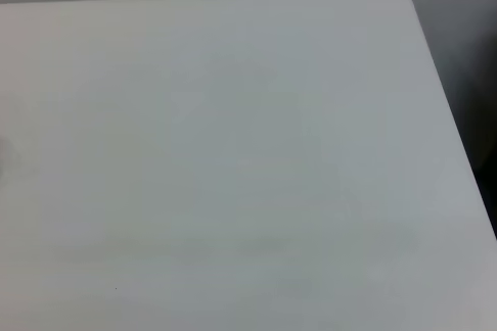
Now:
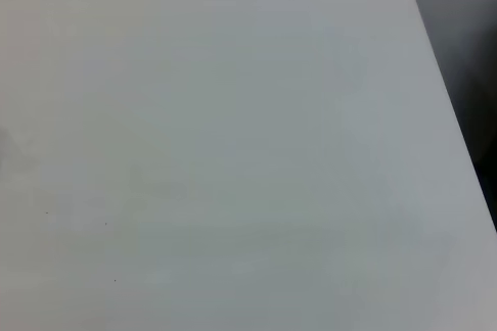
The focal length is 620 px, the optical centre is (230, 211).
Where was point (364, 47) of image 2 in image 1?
[363, 55]
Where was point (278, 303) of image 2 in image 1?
[278, 309]
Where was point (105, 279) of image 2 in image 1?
[106, 285]
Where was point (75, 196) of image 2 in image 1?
[75, 203]
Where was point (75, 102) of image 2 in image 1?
[76, 111]
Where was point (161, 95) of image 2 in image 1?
[161, 103]
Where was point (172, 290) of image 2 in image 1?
[172, 296]
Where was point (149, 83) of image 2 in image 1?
[150, 91]
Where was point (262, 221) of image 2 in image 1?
[262, 227]
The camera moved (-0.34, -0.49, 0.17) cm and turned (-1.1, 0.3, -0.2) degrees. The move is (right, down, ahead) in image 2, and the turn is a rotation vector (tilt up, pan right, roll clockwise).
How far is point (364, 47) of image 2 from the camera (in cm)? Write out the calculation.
Same point in image 1: (363, 55)
Lens distortion: small
Without the rotation = (363, 55) rotated by (1.1, -0.3, 0.2) degrees = (361, 43)
Parallax in y = 43 - 47 = -4 px, too small to triangulate
Estimated depth: about 69.4 cm
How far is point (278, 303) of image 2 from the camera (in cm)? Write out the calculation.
Same point in image 1: (278, 309)
Lens distortion: small
Without the rotation = (278, 309) rotated by (1.1, -0.3, 0.2) degrees = (274, 297)
Parallax in y = 297 - 303 = -6 px, too small to triangulate
Estimated depth: about 52.3 cm
